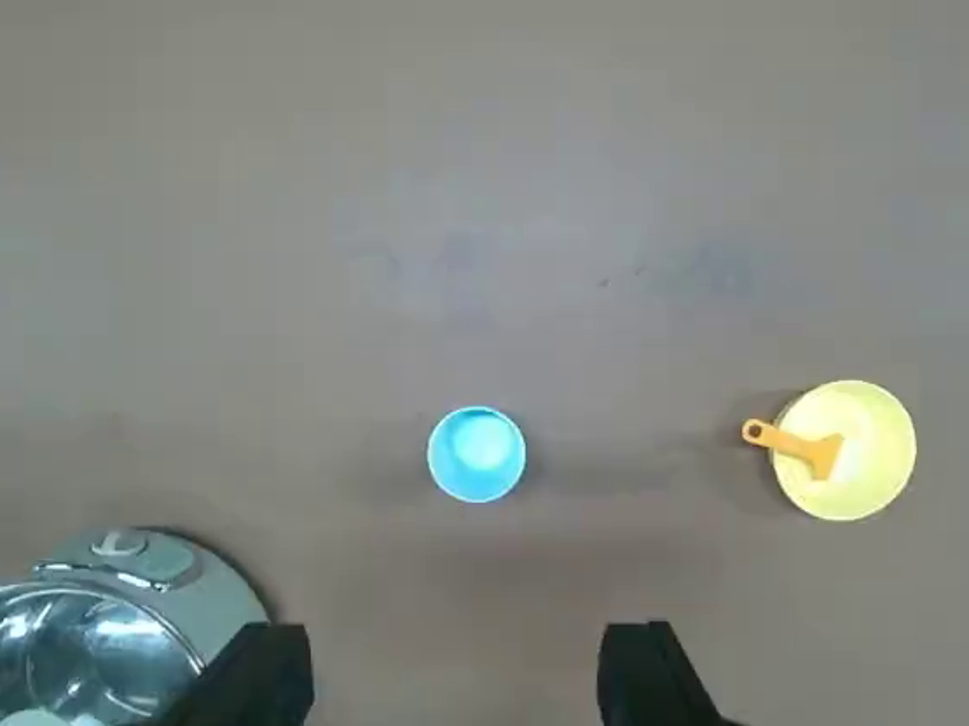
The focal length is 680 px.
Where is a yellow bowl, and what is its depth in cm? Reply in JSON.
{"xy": [875, 473], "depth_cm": 58.6}
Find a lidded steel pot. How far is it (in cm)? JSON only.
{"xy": [82, 646], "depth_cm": 57.1}
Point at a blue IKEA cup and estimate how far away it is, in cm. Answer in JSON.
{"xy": [474, 454], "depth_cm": 60.3}
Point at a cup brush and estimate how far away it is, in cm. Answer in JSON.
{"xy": [793, 440], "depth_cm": 56.2}
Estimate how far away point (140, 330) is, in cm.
60.4
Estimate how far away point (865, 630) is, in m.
0.627
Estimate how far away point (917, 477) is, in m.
0.607
